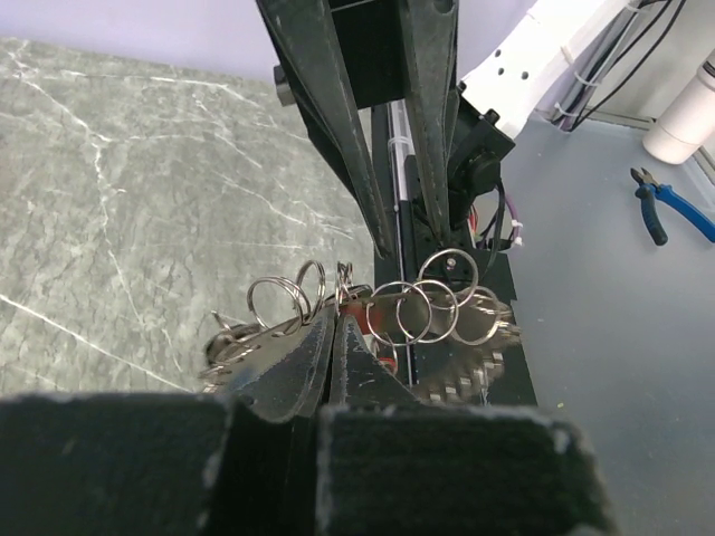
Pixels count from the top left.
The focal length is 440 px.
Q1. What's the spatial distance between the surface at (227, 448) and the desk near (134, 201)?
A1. 0.492 m

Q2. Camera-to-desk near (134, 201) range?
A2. 0.464 m

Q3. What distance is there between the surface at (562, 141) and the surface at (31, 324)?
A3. 0.732 m

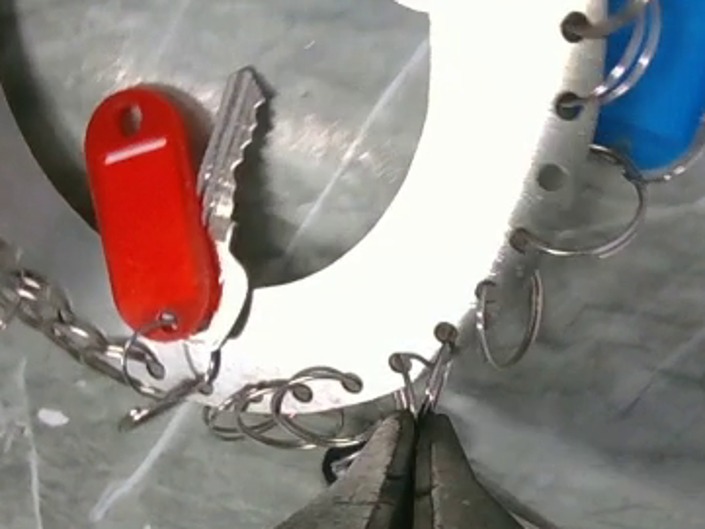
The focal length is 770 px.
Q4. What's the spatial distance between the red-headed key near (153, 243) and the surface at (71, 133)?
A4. 0.031 m

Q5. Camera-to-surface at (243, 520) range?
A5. 0.195 m

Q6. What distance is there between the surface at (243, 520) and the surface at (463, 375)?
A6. 0.074 m

